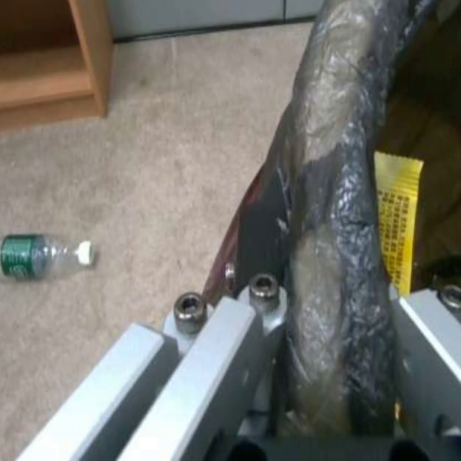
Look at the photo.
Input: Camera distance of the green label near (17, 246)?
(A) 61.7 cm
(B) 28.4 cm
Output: (A)
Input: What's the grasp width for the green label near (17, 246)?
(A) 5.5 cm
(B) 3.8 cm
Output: (A)
